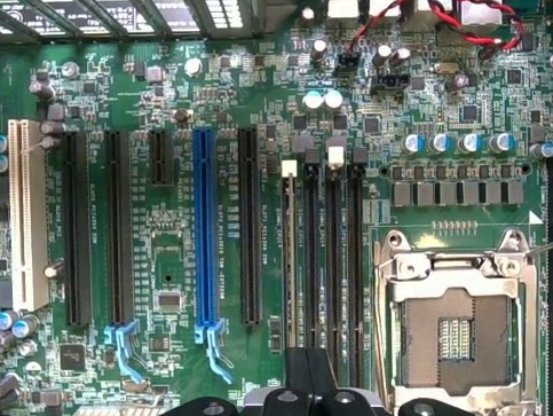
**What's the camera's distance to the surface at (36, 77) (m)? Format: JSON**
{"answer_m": 0.209}

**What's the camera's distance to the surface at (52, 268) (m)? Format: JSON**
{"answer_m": 0.204}

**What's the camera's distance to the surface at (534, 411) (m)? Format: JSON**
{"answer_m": 0.215}

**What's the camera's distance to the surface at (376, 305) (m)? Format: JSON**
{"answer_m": 0.201}

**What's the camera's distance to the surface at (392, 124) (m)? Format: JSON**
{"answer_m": 0.211}

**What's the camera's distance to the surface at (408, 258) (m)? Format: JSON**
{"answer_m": 0.210}

